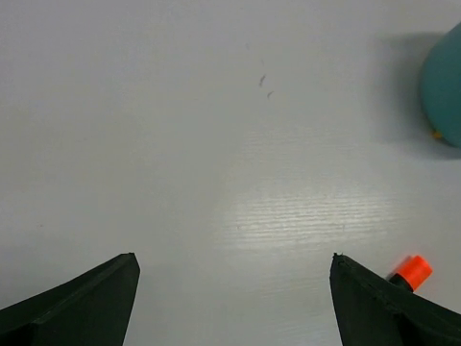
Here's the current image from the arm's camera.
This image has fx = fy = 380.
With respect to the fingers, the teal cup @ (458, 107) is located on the right.
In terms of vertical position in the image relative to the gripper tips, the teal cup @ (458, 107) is further up.
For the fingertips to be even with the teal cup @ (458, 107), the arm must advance 9.4 inches.
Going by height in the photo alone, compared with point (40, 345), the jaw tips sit higher.
